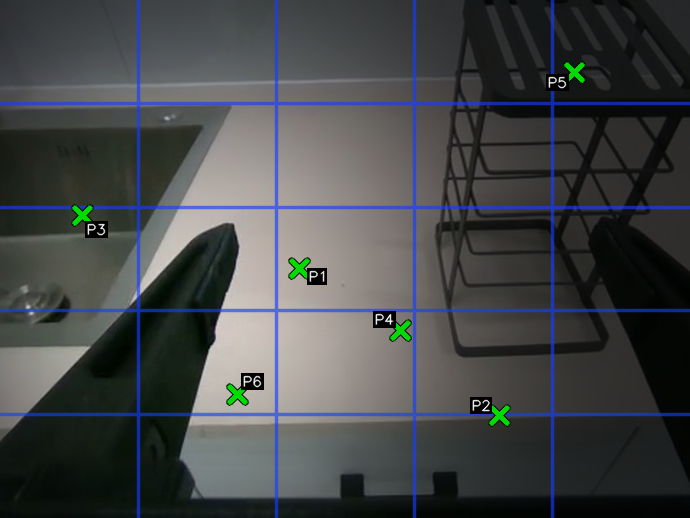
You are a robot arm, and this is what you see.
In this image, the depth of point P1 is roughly 16.6 inches.
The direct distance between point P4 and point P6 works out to 5.0 inches.
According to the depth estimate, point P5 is 9.3 inches from the camera.
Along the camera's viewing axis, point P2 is 12.1 inches out.
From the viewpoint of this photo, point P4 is 14.3 inches away.
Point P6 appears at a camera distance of 13.1 inches.
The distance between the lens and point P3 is 27.6 inches.
